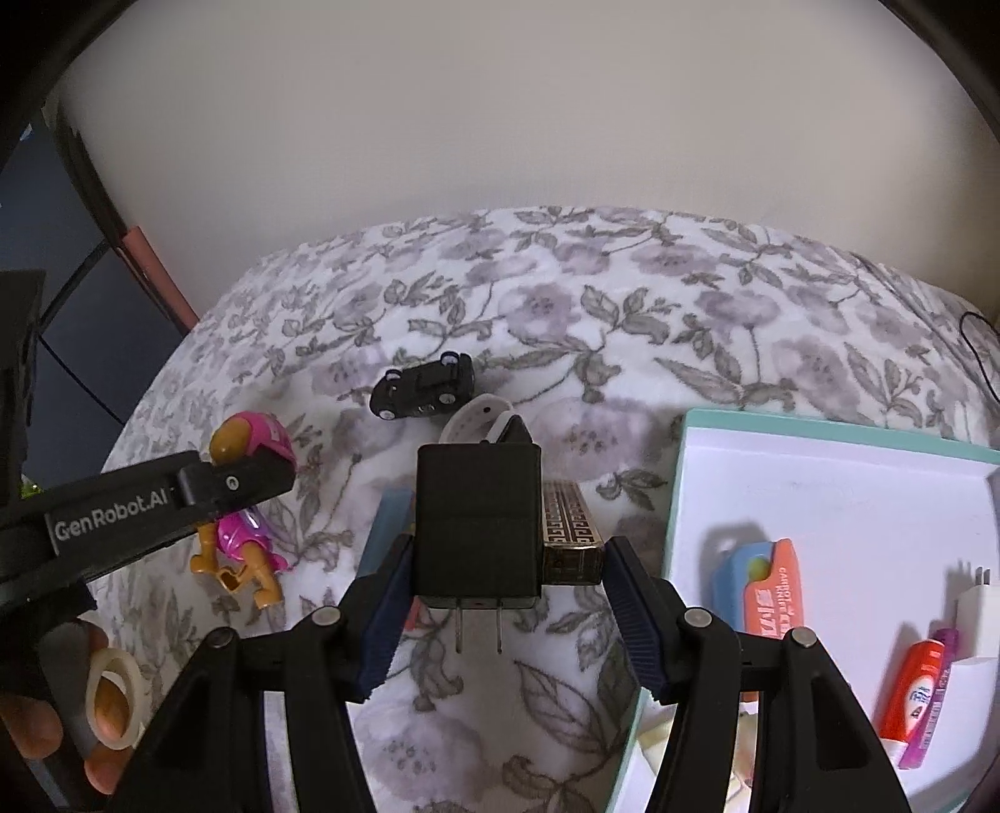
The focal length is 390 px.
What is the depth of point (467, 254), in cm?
35.9
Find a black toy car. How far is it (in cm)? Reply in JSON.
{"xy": [435, 388], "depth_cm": 22.8}
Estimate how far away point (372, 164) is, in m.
0.418
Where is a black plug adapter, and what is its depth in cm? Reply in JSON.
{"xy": [477, 546], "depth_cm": 10.9}
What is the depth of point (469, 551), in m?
0.108
